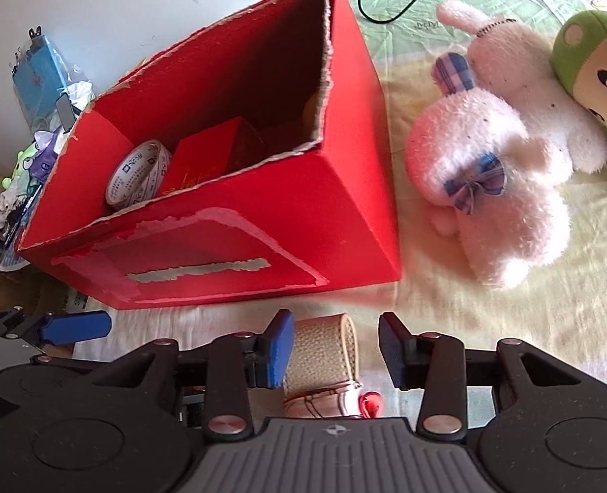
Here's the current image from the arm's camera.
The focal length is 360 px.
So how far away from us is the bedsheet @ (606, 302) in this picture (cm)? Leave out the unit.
14.7
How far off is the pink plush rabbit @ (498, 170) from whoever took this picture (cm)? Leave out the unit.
15.8
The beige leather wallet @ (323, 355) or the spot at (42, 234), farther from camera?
spot at (42, 234)
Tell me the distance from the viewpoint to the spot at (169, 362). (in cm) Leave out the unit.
7.8
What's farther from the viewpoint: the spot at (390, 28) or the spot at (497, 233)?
spot at (390, 28)
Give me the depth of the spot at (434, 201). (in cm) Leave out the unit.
19.9
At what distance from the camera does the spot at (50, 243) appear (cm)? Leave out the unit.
19.7
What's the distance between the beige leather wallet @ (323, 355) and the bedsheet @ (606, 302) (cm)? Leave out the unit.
16.0
